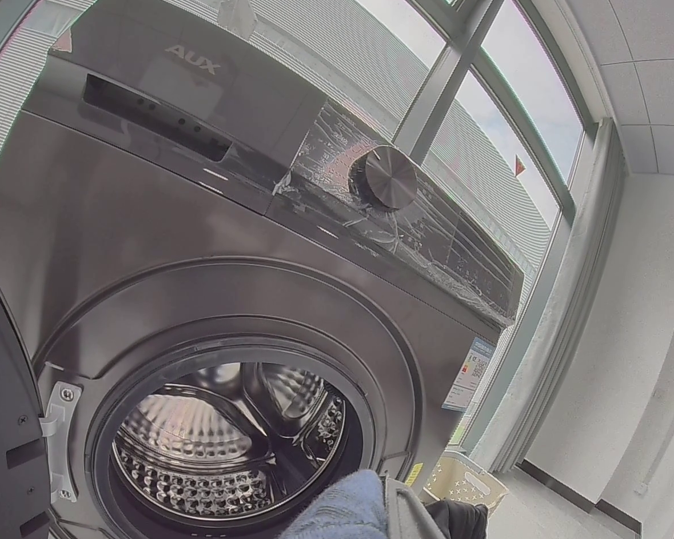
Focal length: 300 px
Q: Depth to point (219, 308), please.
A: around 236 millimetres
Q: In three-dimensional space, how far apart are point (219, 308) and point (258, 89)?
A: around 174 millimetres
Q: Tell me the distance from the viewpoint to point (258, 89).
A: around 217 millimetres
